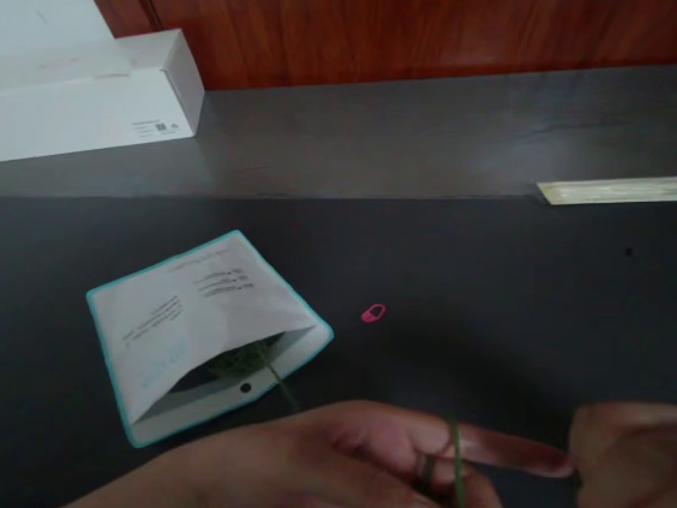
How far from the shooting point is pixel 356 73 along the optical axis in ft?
2.18

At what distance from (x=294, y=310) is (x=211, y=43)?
2.171 feet

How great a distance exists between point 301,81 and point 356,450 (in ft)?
2.42

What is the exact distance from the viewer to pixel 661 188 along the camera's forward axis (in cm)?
39.5

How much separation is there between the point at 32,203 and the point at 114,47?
1.136 ft

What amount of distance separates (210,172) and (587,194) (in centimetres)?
41.3

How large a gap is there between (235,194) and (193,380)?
283mm

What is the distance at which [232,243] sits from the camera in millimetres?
345

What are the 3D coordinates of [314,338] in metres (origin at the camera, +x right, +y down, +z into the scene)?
(-0.017, 0.075, 0.259)

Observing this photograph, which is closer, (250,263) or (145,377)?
(145,377)

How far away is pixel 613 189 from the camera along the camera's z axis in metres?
0.40

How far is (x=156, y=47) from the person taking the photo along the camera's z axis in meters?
0.50

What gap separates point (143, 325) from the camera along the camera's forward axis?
0.28m

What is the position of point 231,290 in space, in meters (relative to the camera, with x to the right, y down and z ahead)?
(-0.082, 0.036, 0.282)

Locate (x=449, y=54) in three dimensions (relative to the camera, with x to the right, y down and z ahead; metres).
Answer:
(0.179, -0.434, 0.629)

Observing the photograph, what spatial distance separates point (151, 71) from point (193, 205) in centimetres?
23.8

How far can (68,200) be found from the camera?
43.7 cm

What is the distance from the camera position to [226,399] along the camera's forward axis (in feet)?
0.83

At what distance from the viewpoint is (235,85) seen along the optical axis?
26.91 inches
